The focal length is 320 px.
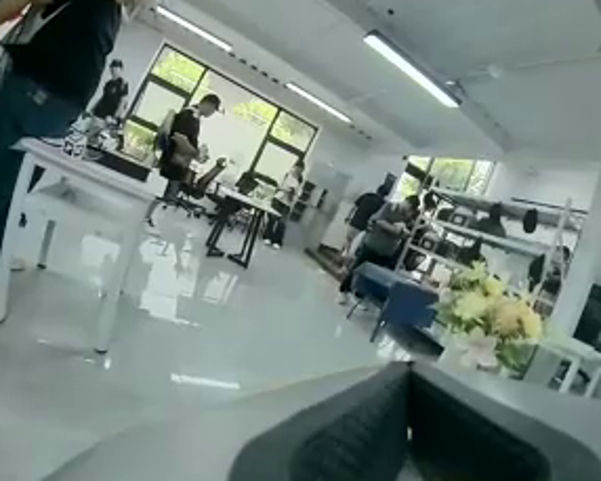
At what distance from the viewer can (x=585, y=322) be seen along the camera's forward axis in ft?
8.29

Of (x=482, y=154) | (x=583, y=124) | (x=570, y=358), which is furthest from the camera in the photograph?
(x=482, y=154)

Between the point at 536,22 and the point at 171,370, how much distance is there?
3183 mm

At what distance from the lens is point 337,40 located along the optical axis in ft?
10.93

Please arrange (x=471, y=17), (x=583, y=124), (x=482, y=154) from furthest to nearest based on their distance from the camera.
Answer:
(x=482, y=154), (x=583, y=124), (x=471, y=17)

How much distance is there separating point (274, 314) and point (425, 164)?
11.186 feet

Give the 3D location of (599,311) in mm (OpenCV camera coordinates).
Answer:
(3170, 910, 2432)

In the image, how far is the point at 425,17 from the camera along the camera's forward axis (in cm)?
219.4

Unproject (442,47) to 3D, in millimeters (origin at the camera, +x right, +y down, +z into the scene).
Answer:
(1257, -1862, 2458)

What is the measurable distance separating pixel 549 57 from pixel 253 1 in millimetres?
3319

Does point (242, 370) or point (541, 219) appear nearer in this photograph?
point (242, 370)

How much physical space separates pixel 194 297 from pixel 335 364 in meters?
1.19

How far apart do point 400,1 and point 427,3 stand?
26.5cm

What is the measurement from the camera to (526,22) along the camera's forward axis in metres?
1.57

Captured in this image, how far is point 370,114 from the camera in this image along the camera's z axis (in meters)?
4.53

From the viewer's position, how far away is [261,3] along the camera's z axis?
323.0 centimetres

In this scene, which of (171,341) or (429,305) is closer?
(171,341)

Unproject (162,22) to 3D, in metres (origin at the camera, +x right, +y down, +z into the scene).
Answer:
(-2.467, -3.428, 4.596)

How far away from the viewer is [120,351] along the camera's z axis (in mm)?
1548

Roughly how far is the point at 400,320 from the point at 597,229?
221.2 cm

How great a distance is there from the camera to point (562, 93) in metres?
2.01

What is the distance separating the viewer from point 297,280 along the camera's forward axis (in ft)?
13.62
